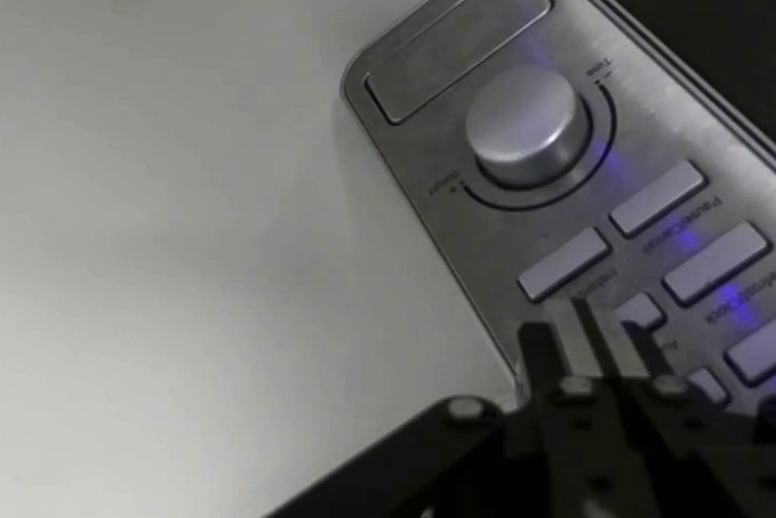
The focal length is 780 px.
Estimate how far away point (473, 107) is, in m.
0.21
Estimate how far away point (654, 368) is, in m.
0.14
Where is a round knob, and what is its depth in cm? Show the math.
Pixel: (522, 124)
Endpoints: (473, 154), (582, 100)
Size in the image = sqrt((582 - 473)**2 + (154 - 100)**2) = 122 px
Actual size ~ 3.1 cm
Distance from the camera = focal length * actual size / size in the image = 780 * 3.1 / 122 = 19.8 cm
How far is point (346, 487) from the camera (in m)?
0.10
